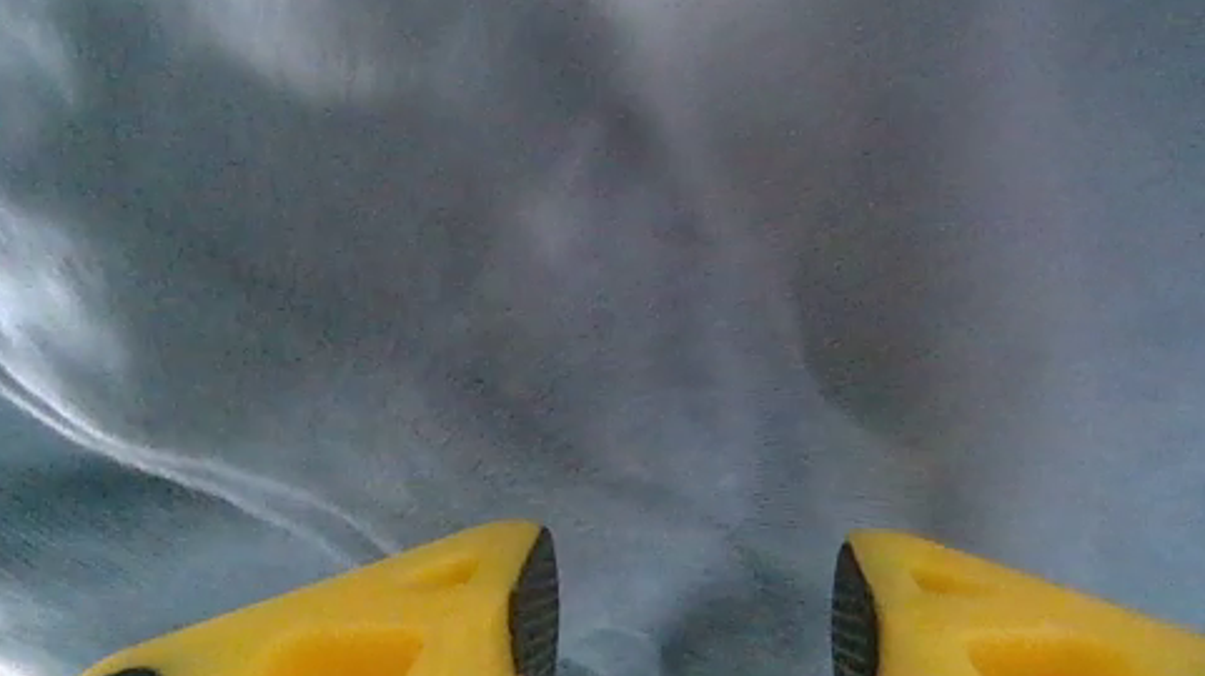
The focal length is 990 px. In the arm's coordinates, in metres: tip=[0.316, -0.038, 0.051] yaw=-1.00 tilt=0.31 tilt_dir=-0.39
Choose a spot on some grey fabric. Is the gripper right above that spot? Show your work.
Grey fabric: pixel (712, 93)
Where the gripper would land: (623, 406)
Offset right in the picture: about 0.010 m
Offset up in the picture: about 0.040 m
Picture right, in the arm's axes = (cos(yaw), sin(yaw)) = (cos(-1.00), sin(-1.00)) = (0.540, -0.841)
Picture up, in the arm's axes = (-sin(yaw), cos(yaw)) = (0.841, 0.540)
Move = offset right * picture right + offset up * picture up = 0.010 * (0.540, -0.841) + 0.040 * (0.841, 0.540) = (0.039, 0.013) m
New position = tip + move = (0.316, -0.038) + (0.039, 0.013) = (0.355, -0.025) m
Distance to move = sqrt(0.039^2 + 0.013^2) = 0.041 m
Lined up (within 0.02 m)? 0.041 >= 0.02, so no
